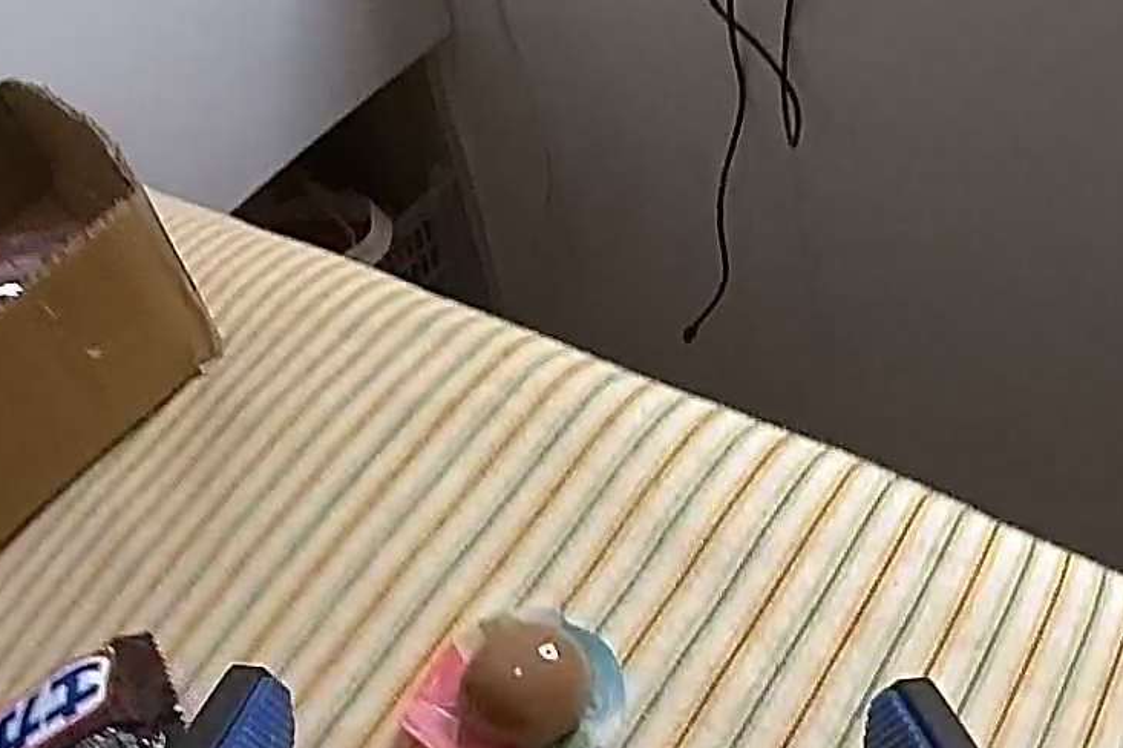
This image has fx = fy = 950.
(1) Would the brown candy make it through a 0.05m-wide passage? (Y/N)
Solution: Y
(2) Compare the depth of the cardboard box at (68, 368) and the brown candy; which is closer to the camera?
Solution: The brown candy
